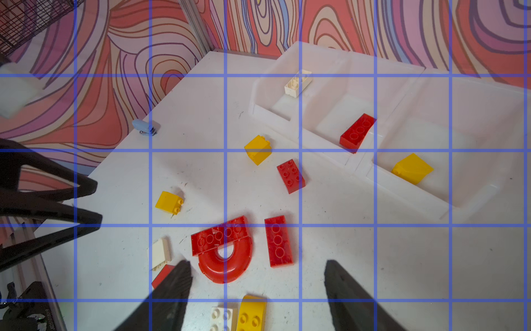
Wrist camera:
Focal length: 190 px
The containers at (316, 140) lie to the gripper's right.
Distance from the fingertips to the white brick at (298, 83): 42 cm.
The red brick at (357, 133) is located 31 cm from the end effector's fingertips.
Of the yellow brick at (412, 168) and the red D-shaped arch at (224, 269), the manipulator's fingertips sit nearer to the red D-shaped arch.
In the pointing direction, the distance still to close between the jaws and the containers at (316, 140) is 24 cm.
